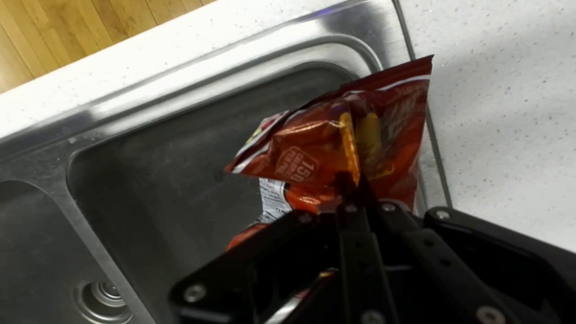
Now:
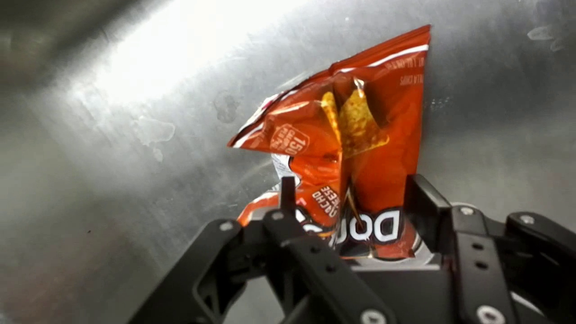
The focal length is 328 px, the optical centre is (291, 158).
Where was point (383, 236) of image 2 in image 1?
hidden
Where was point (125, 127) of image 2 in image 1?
[164, 179]
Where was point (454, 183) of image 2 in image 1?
hidden
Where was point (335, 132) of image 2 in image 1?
moved
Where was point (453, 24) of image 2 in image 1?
hidden
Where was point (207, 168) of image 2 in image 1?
[204, 201]
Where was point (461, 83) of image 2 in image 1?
hidden
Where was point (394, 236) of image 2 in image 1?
hidden
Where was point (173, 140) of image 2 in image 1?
[189, 187]
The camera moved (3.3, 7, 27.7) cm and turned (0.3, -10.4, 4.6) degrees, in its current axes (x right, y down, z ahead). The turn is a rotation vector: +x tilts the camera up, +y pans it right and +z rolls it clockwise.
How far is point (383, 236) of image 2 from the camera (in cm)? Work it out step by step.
In image 1: hidden, so can't triangulate
Depth ≈ 20.4 cm
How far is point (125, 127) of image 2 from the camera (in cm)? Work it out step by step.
In image 1: (164, 179)
Lens distortion: small
Without the rotation = (164, 179) rotated by (-0.3, 10.4, -4.6) degrees = (231, 187)
Shift in x = 231 - 125 = 106 px
Pixels from centre = 231 - 291 = -60 px
Depth = (focal length * move right - pixels from centre * move ahead) / shift = (328 * 3.3 - (-60) * 27.7) / 106 = (1082.4 - (-1662)) / 106 = 2744.4 / 106 = 25.9 cm
